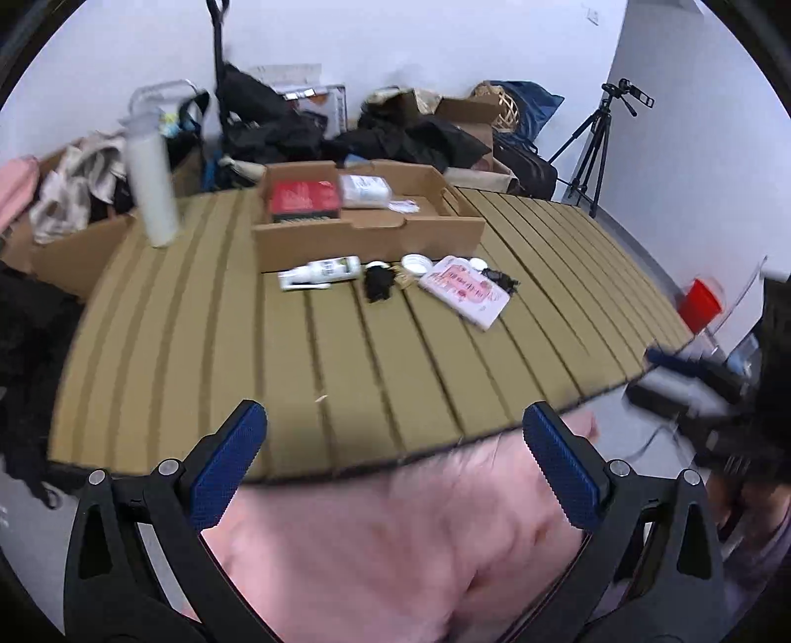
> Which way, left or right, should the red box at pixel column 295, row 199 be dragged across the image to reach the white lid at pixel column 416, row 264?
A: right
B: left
A
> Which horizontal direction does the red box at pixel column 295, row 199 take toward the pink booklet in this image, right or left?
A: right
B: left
A
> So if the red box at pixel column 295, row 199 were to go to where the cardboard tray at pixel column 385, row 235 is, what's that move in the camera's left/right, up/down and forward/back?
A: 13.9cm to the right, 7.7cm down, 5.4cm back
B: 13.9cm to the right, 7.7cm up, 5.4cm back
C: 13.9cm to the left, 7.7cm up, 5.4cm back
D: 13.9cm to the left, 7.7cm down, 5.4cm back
A
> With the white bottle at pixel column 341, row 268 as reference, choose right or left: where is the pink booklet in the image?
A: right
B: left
A
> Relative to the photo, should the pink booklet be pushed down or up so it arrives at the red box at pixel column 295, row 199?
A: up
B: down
A
